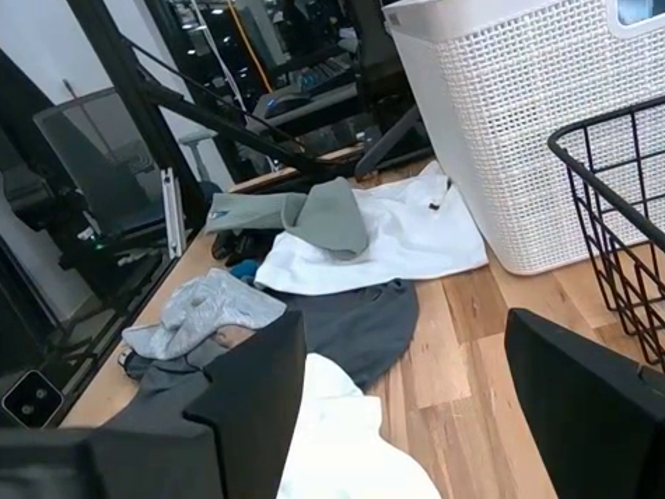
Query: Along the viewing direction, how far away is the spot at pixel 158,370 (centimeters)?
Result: 41.2
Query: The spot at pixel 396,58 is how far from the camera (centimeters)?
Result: 64.8
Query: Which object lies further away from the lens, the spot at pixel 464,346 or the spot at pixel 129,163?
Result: spot at pixel 129,163
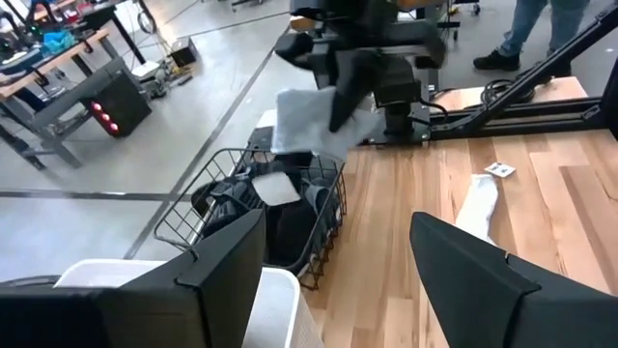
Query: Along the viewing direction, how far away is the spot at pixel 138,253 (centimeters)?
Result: 195.2
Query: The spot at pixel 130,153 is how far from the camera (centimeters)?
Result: 298.9
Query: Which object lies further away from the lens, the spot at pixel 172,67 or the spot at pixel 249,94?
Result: spot at pixel 172,67
